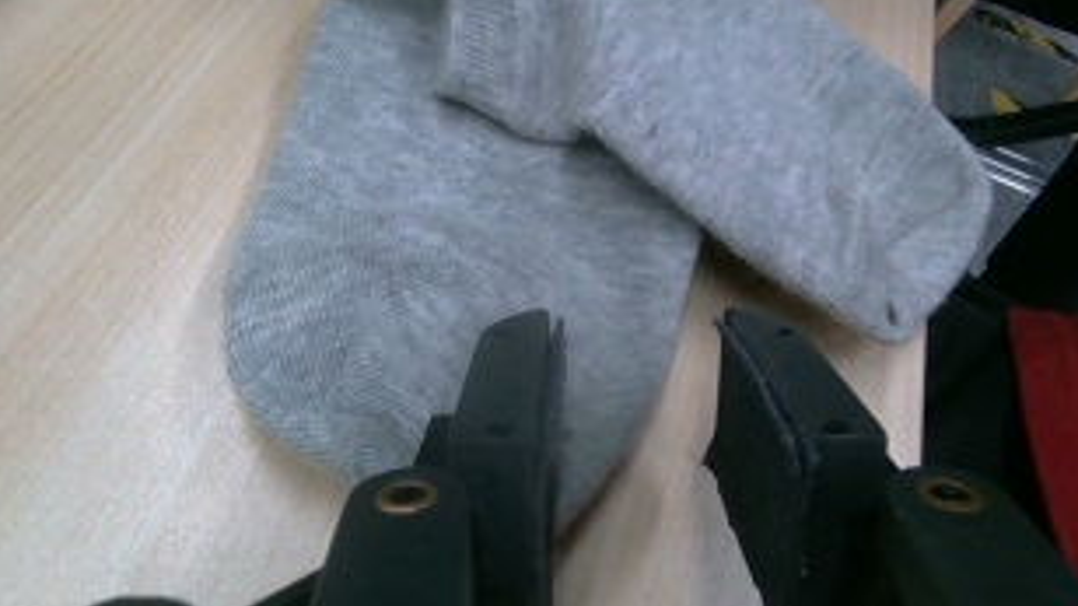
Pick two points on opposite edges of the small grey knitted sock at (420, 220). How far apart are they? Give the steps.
True size ≈ 6.8 cm
Edges: (274, 167), (679, 314)
Size in the image = √((679 − 274)² + (314 − 167)²) = 431 px
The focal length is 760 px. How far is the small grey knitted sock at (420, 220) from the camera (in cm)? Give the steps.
Distance from the camera = focal length × true size / size in the image = 760 × 6.8 / 431 = 12.0 cm
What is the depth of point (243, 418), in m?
0.105
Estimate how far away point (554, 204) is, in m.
0.120
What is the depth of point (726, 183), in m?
0.123
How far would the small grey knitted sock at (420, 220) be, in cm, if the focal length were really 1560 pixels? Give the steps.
Distance from the camera = focal length × true size / size in the image = 1560 × 6.8 / 431 = 24.6 cm
